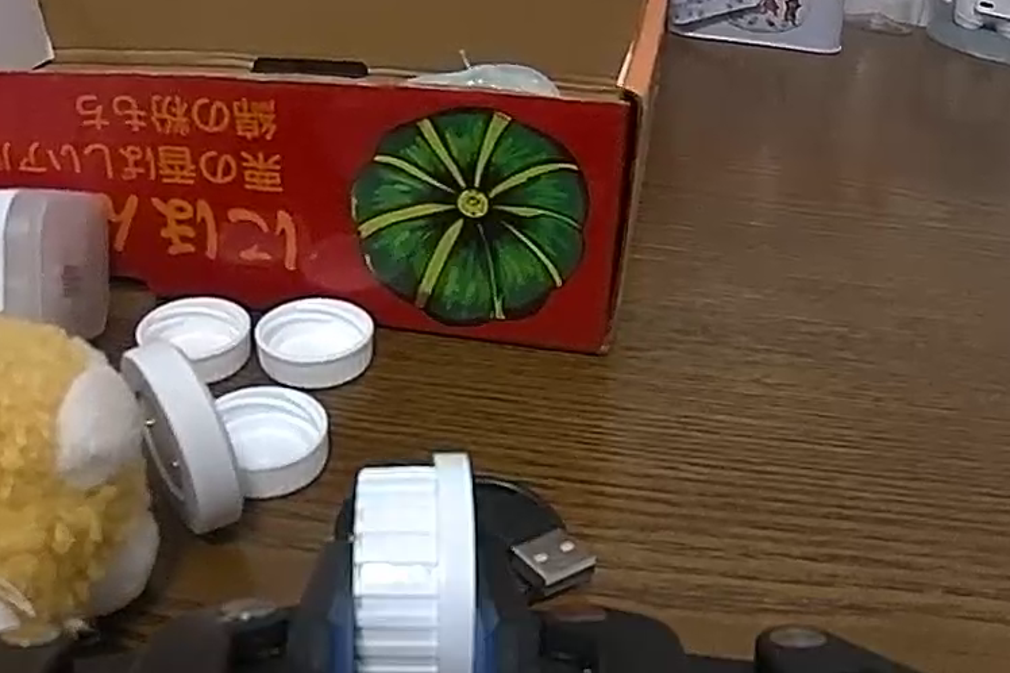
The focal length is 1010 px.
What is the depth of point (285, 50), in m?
0.481
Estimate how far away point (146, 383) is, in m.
0.184
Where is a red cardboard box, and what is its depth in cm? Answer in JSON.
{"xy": [223, 88], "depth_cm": 24.6}
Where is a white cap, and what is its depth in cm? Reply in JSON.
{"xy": [411, 583], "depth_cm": 11.2}
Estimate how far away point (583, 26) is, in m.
0.435
